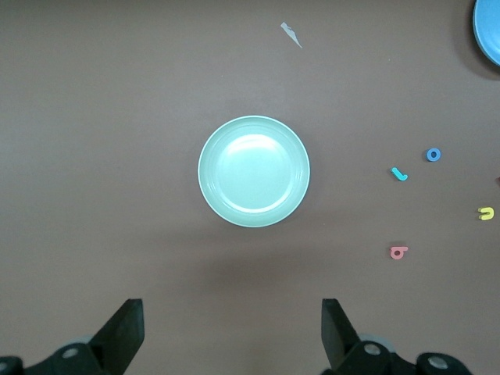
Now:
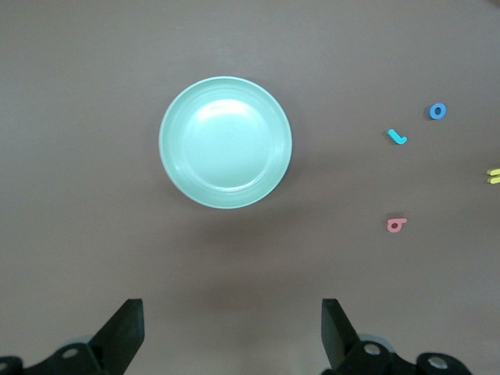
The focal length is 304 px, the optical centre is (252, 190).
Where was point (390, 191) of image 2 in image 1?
[393, 221]
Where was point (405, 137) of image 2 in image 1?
[406, 175]
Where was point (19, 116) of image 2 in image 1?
[83, 137]
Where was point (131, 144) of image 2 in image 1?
[172, 167]
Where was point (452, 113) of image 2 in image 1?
[446, 157]
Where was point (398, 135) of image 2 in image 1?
[400, 173]
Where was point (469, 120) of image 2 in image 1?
[461, 164]
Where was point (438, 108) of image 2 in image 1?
[434, 152]
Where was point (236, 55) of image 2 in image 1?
[267, 100]
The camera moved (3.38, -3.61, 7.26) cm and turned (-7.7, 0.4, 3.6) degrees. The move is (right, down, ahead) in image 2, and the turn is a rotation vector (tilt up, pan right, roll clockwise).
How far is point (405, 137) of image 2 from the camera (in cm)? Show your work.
Same point in image 1: (406, 175)
Lens distortion: small
With the camera's turn undone = (406, 175) rotated by (7.7, -0.4, -3.6) degrees = (404, 124)
Disparity in y = 124 - 137 = -13 px
Pixels from centre = 124 - 190 = -66 px
Depth = (focal length * move down - pixels from centre * move ahead) / disparity = (304 * (-3.61) - (-66) * 7.26) / (-13) = (-1097.44 - (-479.16)) / (-13) = -618.28 / (-13) = 47.6 cm
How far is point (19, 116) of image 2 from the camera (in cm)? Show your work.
Same point in image 1: (83, 137)
Lens distortion: small
With the camera's turn undone = (83, 137) rotated by (7.7, -0.4, -3.6) degrees = (70, 105)
Disparity in x = 70 - 19 = 51 px
Pixels from centre = 70 - 252 = -182 px
Depth = (focal length * move right - pixels from centre * move ahead) / disparity = (304 * 3.38 - (-182) * 7.26) / 51 = (1027.52 - (-1321.32)) / 51 = 2348.84 / 51 = 46.1 cm
